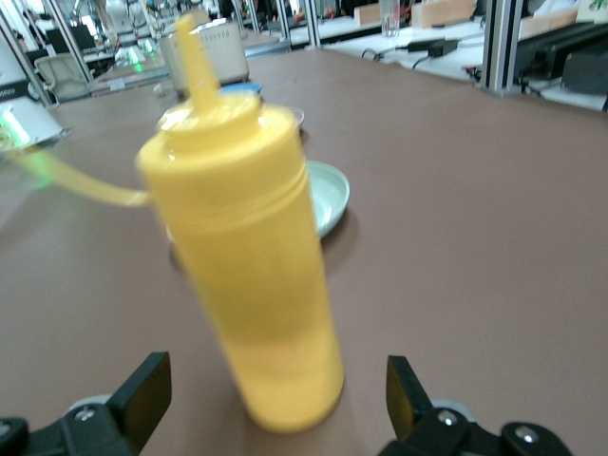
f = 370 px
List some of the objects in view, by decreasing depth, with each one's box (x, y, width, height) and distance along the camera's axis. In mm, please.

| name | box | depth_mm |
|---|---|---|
| black power adapter | [405, 38, 41, 14] | 1094 |
| black power adapter | [428, 39, 31, 19] | 1018 |
| cardboard box | [520, 8, 59, 32] | 1013 |
| blue plate | [220, 83, 42, 11] | 997 |
| black monitor | [562, 37, 46, 59] | 580 |
| light green plate | [307, 161, 43, 77] | 422 |
| yellow squeeze bottle | [137, 18, 207, 414] | 121 |

